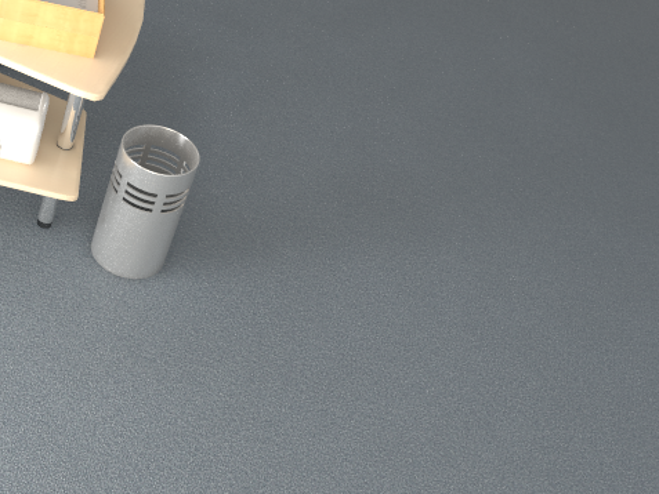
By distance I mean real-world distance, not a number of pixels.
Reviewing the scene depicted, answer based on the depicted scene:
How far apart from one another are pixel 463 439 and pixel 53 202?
1.25 metres

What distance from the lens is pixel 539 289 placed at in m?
3.87

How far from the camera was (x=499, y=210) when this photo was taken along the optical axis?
412 cm

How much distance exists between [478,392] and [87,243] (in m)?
1.14

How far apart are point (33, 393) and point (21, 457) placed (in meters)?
0.19

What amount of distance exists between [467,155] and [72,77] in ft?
6.57

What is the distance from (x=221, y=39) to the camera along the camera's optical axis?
4342 millimetres

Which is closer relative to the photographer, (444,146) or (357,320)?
(357,320)

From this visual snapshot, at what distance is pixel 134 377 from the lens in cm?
302

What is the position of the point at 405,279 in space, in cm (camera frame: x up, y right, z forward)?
(-9, 22, 367)

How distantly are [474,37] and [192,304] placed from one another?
220 centimetres

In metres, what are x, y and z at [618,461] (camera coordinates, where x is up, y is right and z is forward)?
(-0.57, 0.77, 3.40)

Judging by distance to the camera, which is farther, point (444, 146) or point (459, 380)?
point (444, 146)

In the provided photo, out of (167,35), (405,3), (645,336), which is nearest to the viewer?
(645,336)

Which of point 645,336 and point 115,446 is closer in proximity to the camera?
point 115,446

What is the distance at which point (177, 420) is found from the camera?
117 inches

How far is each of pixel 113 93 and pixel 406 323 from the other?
1.20 metres

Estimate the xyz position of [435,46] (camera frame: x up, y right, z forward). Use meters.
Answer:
(0.79, 0.41, 4.83)

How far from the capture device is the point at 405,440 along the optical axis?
3181 millimetres

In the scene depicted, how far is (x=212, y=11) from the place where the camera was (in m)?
4.47

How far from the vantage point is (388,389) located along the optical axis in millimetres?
3299

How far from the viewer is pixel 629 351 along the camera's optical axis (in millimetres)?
3785

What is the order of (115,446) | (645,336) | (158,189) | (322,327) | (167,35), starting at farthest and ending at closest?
(167,35) → (645,336) → (322,327) → (158,189) → (115,446)
